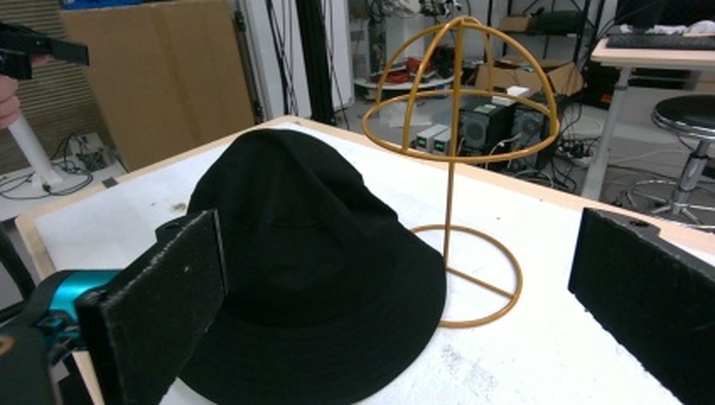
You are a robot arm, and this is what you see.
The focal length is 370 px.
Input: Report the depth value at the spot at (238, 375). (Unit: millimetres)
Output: around 298 millimetres
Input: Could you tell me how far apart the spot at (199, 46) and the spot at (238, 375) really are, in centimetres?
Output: around 203 centimetres
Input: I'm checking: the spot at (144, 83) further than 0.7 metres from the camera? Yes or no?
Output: yes
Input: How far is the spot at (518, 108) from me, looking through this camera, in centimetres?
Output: around 176 centimetres
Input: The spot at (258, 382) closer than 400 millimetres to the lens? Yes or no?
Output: yes
